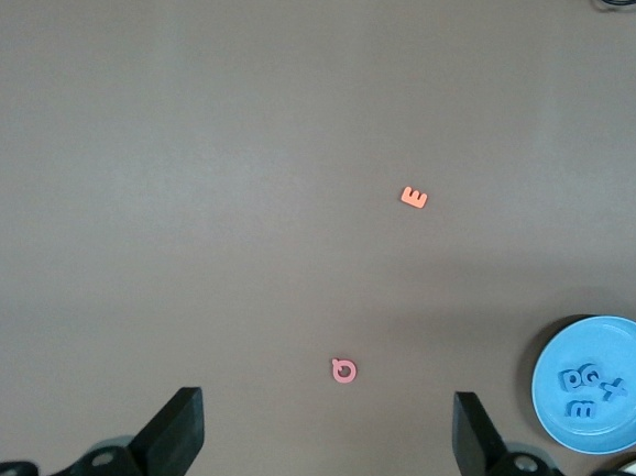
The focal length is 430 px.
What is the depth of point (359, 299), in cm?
59.5
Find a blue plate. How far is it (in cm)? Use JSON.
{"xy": [602, 375], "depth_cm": 60.5}
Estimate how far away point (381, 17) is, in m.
0.57
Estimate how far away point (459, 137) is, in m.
0.58
